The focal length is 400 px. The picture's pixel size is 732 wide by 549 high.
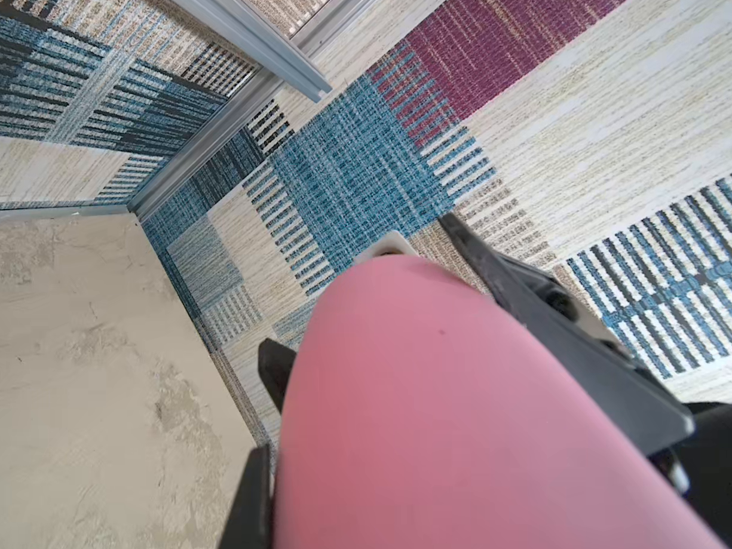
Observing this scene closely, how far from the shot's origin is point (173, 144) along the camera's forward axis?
580mm

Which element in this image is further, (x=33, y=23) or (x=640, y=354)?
(x=640, y=354)

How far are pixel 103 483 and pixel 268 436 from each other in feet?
1.07

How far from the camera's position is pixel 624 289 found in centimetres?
54.6

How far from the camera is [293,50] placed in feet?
1.36

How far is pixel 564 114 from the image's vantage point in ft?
1.72

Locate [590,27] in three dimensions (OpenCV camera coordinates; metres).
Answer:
(0.246, -0.264, 0.503)

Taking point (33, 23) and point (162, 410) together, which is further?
point (162, 410)

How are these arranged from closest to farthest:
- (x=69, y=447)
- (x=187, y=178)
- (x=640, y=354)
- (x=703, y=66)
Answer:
(x=69, y=447)
(x=703, y=66)
(x=640, y=354)
(x=187, y=178)

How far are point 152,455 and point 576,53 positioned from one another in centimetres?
67.2

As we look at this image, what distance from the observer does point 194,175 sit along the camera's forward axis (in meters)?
0.64

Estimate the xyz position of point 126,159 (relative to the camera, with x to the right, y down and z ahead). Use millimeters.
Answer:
(-358, -161, 533)

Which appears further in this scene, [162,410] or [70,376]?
[162,410]

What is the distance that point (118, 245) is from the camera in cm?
55.9

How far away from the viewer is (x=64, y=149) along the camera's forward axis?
1.391 ft

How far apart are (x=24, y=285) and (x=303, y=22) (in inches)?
18.91

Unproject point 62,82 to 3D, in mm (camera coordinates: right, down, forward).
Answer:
(-311, -185, 345)

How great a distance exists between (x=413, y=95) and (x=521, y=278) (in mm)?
455

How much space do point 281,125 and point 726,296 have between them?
55.9 centimetres

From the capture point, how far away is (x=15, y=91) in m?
0.31

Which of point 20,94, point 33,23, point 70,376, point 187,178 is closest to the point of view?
point 33,23

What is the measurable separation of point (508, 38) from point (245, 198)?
1.355 ft

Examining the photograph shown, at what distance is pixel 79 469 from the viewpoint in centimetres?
38.0
